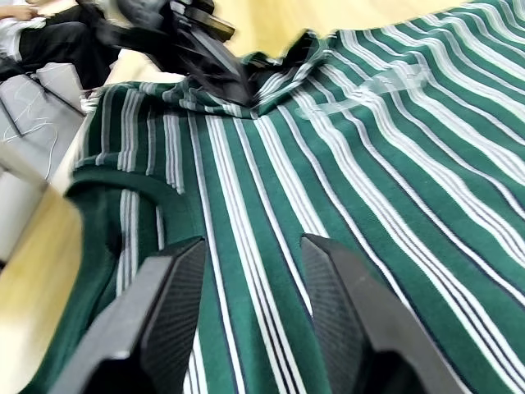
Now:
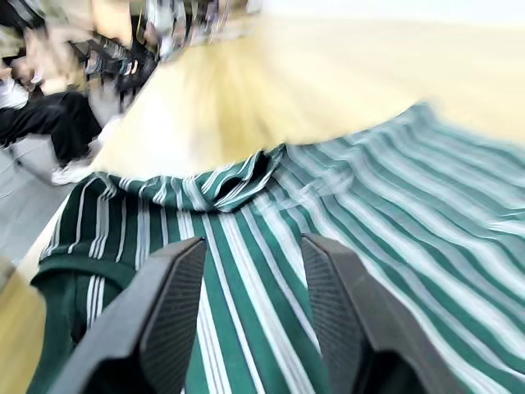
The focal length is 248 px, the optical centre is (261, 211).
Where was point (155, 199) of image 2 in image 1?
[181, 103]
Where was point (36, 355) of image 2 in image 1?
[77, 264]
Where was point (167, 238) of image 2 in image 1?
[199, 149]
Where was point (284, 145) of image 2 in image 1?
[336, 32]
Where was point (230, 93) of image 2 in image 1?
out of view
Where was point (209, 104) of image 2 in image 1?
out of view
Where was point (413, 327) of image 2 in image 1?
on the gripper
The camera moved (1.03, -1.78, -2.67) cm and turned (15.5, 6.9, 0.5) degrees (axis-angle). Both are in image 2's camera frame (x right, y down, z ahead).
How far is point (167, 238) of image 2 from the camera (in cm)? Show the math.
Match in image 1: (199, 149)
Lens distortion: small
Without the rotation = (199, 149) rotated by (-15.5, -6.9, -0.5) degrees = (168, 217)
Disparity in y = 217 - 238 = -21 px
Pixels from centre = 217 - 211 = 6 px
Depth = (focal length × move down - pixels from centre × move ahead) / disparity = (248 × (-1.78) - 6 × (-2.67)) / (-21) = (-441.44 - (-16.02)) / (-21) = -425.42 / (-21) = 20.3 cm
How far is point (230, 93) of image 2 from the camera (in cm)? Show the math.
Match in image 1: out of view, so can't triangulate
Depth by eye ≈ 48.6 cm
